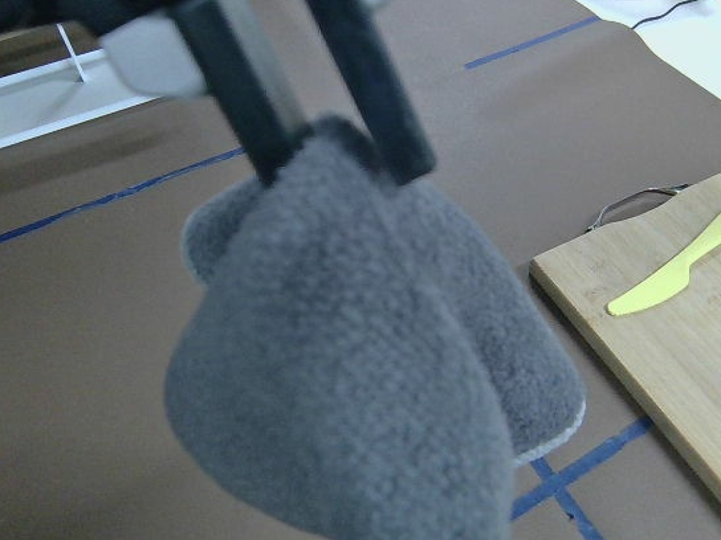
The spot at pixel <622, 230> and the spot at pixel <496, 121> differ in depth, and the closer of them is the spot at pixel <622, 230>.
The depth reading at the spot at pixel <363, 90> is 0.144 metres.
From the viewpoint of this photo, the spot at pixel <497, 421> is 0.147 metres away.
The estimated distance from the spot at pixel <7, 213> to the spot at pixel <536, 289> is 0.470 metres.
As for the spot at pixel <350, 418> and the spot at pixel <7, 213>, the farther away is the spot at pixel <7, 213>.
